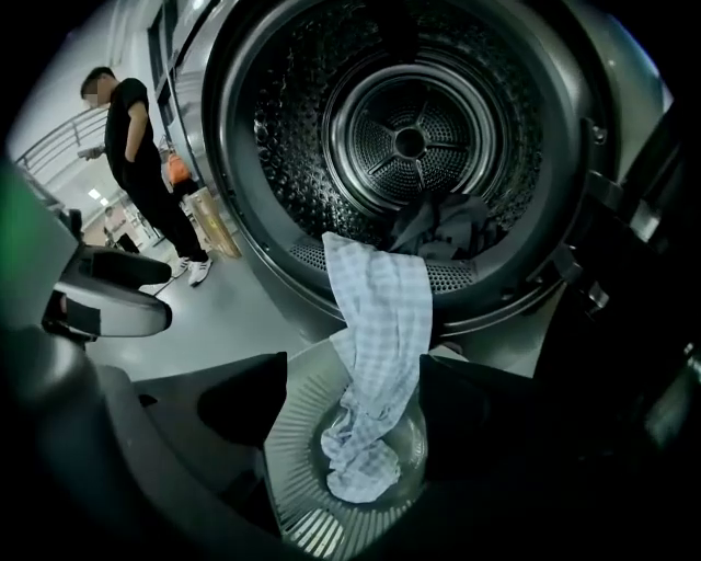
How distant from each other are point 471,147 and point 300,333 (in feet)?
2.662

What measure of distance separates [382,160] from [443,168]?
200 millimetres

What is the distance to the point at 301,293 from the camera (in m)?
0.317

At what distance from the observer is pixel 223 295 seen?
29.38 inches

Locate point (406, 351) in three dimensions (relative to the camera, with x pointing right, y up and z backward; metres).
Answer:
(0.080, -0.104, -0.213)

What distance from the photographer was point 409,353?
0.700 ft

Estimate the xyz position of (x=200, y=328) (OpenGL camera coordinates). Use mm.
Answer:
(-710, -244, -612)

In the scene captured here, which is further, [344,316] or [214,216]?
[214,216]

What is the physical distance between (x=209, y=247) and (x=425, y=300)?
158.3 centimetres

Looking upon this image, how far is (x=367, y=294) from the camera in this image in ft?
0.696

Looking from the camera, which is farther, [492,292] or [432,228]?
[432,228]

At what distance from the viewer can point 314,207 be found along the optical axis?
47.3 cm

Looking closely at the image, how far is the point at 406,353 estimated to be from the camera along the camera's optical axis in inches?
8.43

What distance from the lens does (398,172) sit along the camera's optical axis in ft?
1.637

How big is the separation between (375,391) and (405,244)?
25.8 centimetres

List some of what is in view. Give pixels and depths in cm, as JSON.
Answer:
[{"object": "pale checked cloth", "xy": [378, 329], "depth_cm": 20.9}, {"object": "grey slatted basket", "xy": [296, 427], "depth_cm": 23.9}]

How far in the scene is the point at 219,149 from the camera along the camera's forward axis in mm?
168

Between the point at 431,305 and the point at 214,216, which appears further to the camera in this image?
the point at 214,216
